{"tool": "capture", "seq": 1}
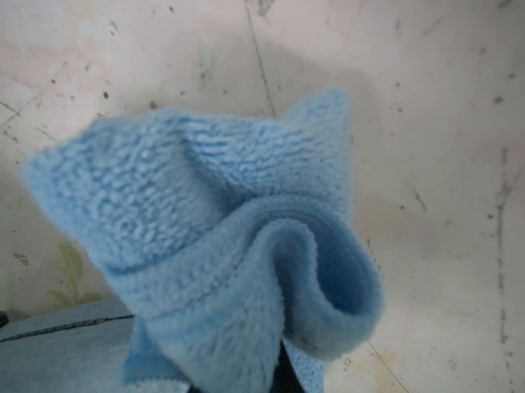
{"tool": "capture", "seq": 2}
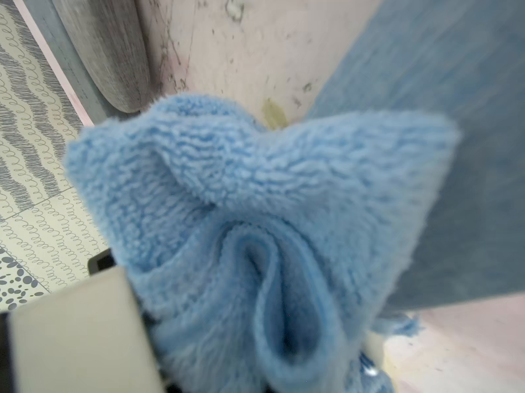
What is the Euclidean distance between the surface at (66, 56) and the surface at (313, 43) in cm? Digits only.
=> 23.1
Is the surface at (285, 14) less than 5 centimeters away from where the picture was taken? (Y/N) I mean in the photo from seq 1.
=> N
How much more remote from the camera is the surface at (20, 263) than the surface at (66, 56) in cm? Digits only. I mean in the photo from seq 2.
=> 29.1
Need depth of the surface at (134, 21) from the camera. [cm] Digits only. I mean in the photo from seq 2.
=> 13.1
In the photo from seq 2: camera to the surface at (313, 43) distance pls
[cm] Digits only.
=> 8.4
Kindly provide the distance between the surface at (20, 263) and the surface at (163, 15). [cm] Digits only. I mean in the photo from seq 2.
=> 67.7
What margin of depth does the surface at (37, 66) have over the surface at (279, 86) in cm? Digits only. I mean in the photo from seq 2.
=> 31.2
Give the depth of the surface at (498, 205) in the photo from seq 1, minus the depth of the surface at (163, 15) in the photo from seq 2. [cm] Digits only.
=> -2.7
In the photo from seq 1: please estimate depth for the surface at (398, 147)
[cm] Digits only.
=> 9.0
